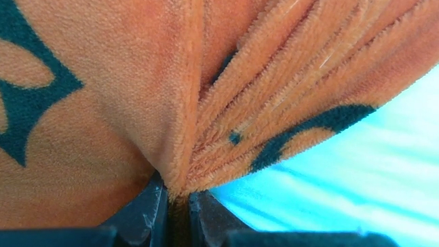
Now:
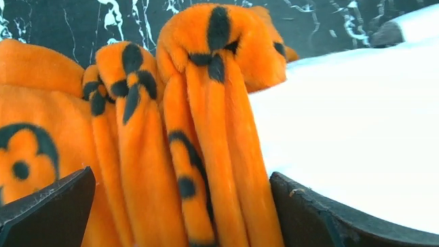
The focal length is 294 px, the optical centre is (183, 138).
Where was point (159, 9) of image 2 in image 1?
out of view
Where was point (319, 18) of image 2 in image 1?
out of view
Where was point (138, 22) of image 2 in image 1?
out of view
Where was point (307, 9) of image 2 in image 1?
out of view
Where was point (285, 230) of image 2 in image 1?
on the gripper
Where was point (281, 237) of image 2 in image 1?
on the gripper
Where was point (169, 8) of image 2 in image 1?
out of view
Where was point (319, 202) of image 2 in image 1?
on the gripper
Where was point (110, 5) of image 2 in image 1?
out of view
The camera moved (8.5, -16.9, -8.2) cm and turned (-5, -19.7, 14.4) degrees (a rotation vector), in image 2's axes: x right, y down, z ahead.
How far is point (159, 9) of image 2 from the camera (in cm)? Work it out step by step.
In image 1: out of view, so can't triangulate
Depth by eye ≈ 34.9 cm
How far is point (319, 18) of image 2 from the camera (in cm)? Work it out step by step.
In image 1: out of view, so can't triangulate
Depth by eye ≈ 34.1 cm
